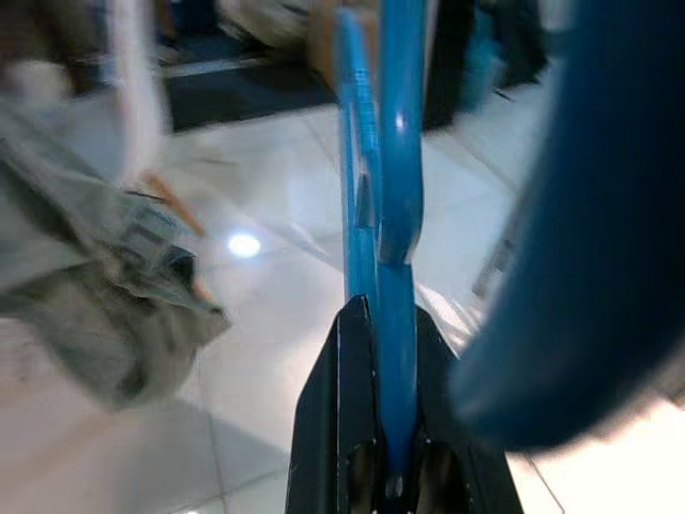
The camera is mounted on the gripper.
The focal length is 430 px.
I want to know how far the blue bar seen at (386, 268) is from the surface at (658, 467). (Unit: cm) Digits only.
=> 99.6
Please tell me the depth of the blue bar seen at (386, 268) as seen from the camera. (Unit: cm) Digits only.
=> 7.2
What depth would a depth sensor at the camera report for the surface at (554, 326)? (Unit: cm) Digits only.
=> 5.7
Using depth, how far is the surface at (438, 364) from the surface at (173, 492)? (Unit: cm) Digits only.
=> 96.8
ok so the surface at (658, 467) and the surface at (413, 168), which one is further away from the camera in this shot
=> surface at (658, 467)
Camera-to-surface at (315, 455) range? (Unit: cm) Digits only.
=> 6.3
